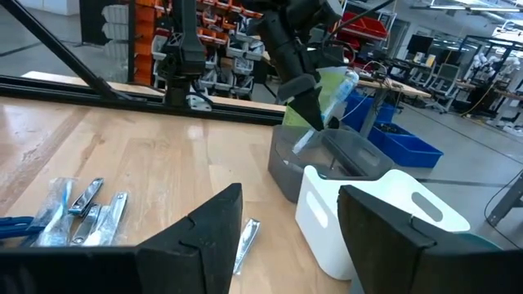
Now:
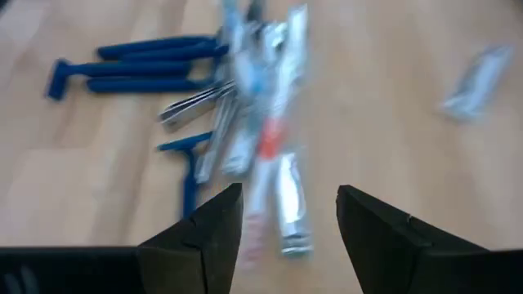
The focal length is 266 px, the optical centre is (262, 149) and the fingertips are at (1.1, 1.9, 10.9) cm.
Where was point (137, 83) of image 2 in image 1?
out of view
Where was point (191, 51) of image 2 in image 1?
[3, 232]
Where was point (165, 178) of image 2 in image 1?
out of view
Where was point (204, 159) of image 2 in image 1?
out of view
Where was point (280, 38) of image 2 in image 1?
[98, 217]
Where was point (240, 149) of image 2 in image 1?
out of view
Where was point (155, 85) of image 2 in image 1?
out of view
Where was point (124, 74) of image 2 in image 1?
out of view
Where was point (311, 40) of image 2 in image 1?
[127, 218]
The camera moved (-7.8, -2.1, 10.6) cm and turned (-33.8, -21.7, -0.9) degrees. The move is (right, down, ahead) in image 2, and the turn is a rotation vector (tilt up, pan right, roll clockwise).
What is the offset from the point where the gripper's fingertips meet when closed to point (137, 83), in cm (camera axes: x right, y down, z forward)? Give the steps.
Same point in image 1: out of view, so can't triangulate
Estimated depth ≈ 21.4 cm
Right of the camera = (x - centre x) × depth / focal length = (137 - 262) × 21.4 / 266 = -10.1 cm
Down from the camera = (y - centre y) × depth / focal length = (83 - 149) × 21.4 / 266 = -5.3 cm
Offset = (right, down, depth) - fingertips = (-10.1, -5.3, 21.4) - (1.1, 1.9, 10.9) = (-11.2, -7.2, 10.5) cm
Between the fingers? no
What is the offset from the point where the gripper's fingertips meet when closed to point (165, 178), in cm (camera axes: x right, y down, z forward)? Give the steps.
Same point in image 1: out of view, so can't triangulate
Estimated depth ≈ 18.4 cm
Right of the camera = (x - centre x) × depth / focal length = (165 - 262) × 18.4 / 266 = -6.7 cm
Down from the camera = (y - centre y) × depth / focal length = (178 - 149) × 18.4 / 266 = 2.0 cm
Offset = (right, down, depth) - fingertips = (-6.7, 2.0, 18.4) - (1.1, 1.9, 10.9) = (-7.8, 0.1, 7.5) cm
Between the fingers? no
